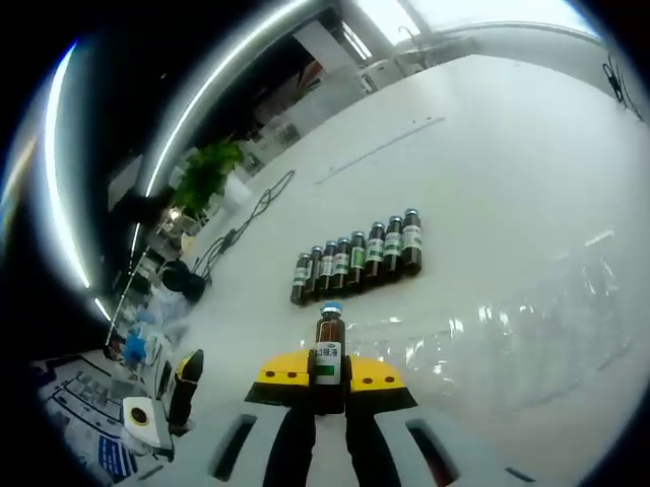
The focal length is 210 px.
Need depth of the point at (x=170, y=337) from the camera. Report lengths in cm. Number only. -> 44.7
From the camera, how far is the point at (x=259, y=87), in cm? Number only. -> 344.4
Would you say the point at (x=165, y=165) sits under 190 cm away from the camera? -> nope
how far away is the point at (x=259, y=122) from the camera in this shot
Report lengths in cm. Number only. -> 405.2
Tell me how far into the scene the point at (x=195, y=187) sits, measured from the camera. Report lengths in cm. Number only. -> 65.1
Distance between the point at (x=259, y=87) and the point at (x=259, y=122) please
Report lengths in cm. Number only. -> 85.5
